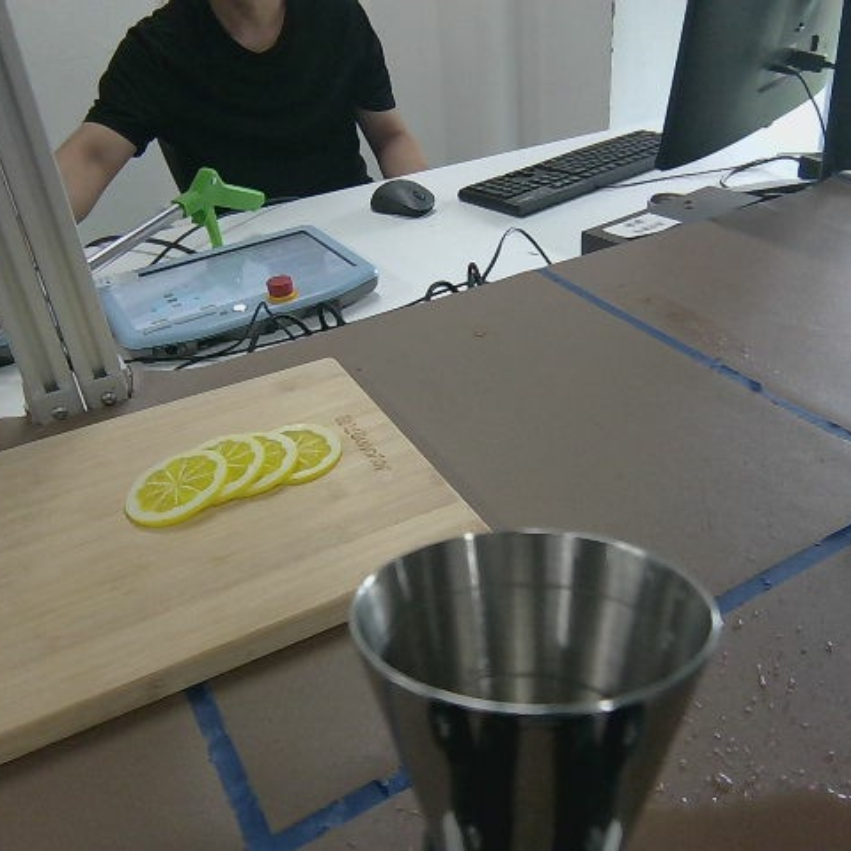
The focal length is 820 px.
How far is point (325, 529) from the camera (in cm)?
43.7
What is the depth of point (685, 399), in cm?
55.4
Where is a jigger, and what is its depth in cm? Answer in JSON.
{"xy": [534, 656], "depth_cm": 15.2}
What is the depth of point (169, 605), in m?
0.396
